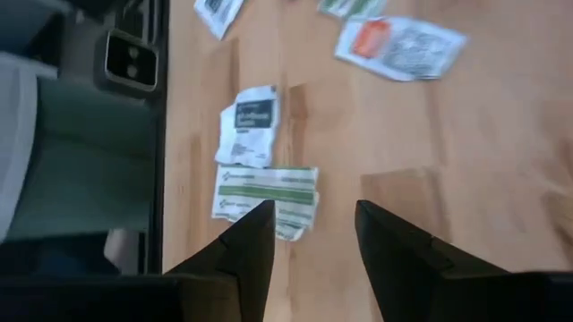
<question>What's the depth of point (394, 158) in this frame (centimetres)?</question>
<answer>about 14.8 cm</answer>
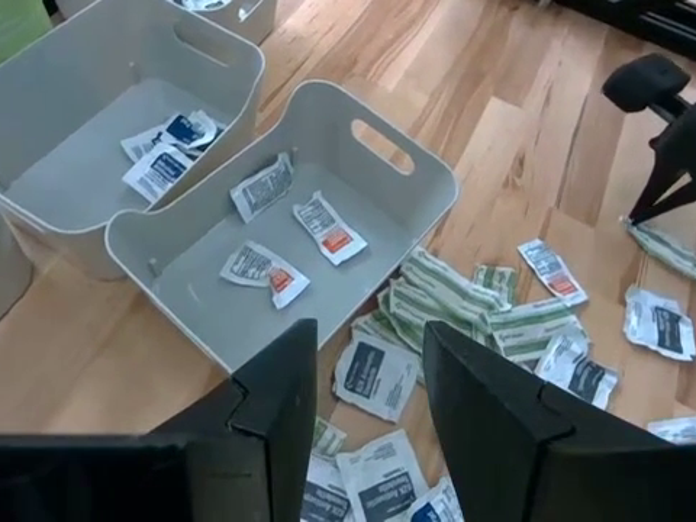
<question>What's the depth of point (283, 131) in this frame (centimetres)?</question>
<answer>about 34.7 cm</answer>
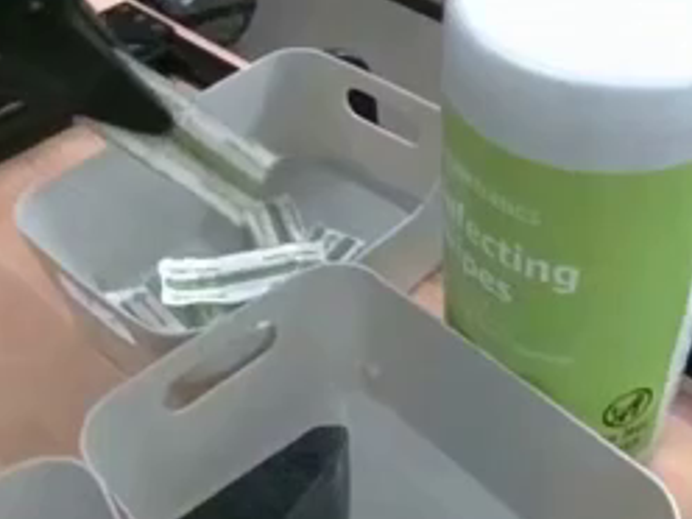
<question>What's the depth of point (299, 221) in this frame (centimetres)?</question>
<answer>about 53.8 cm</answer>
